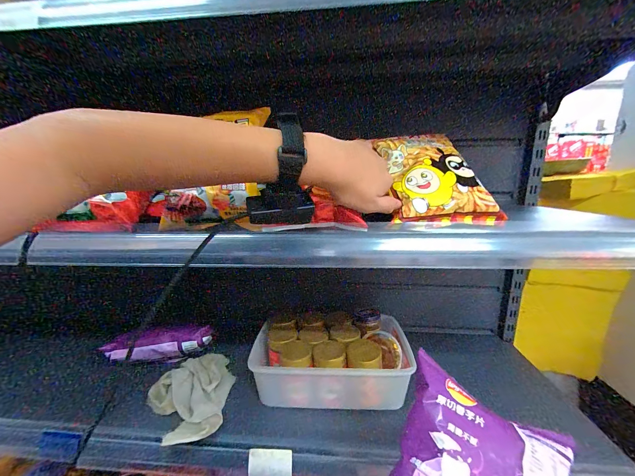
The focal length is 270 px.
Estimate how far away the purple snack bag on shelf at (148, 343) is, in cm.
59.4
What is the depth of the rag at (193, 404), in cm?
54.4
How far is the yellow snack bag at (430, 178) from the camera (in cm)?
38.4
